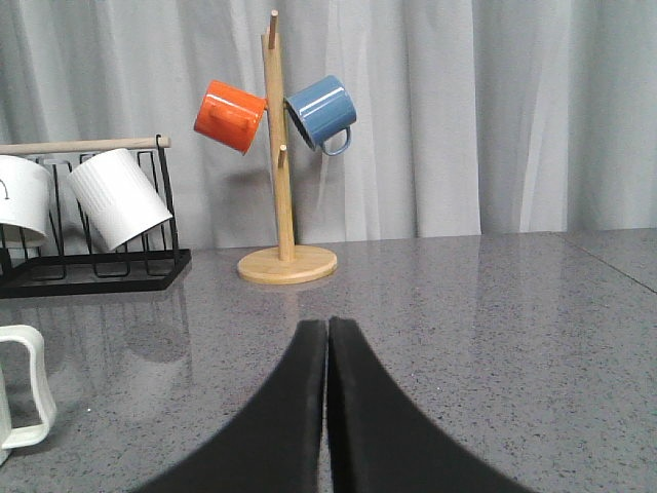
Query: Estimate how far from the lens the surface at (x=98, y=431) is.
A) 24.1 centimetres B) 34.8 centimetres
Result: B) 34.8 centimetres
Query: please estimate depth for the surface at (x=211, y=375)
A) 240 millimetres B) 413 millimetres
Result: B) 413 millimetres
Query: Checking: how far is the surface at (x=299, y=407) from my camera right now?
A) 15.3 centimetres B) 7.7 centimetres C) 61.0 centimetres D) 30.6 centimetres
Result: B) 7.7 centimetres
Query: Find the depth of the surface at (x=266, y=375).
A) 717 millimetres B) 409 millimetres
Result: B) 409 millimetres
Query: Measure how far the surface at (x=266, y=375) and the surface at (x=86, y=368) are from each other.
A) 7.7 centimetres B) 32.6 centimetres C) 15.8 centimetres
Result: C) 15.8 centimetres
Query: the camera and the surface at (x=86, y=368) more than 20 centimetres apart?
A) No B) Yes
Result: B) Yes
